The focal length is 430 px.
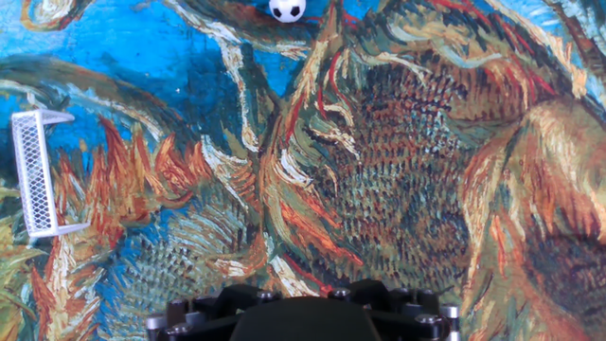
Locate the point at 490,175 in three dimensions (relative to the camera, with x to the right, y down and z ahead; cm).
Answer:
(19.3, -0.1, 45.0)

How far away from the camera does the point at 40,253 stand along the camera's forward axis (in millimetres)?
447

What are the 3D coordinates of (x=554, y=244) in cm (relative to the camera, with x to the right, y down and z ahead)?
(26.0, 7.2, 45.2)

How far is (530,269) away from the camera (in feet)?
1.48

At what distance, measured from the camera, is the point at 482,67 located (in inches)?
17.53

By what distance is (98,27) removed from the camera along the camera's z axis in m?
0.44

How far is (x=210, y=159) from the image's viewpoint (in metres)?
0.45

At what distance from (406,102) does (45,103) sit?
0.37 metres

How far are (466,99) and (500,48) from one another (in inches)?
2.43

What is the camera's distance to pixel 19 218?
445 millimetres

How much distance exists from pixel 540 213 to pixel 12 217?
0.55 m

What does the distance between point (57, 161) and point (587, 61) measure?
22.14 inches

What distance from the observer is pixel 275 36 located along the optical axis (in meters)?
0.45

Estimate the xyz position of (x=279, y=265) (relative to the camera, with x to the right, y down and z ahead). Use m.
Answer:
(-0.029, 0.094, 0.449)

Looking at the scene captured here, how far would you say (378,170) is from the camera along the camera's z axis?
449 millimetres

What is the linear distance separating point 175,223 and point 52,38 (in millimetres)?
228

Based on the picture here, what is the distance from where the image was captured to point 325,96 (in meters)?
0.45

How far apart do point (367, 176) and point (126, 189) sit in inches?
9.91
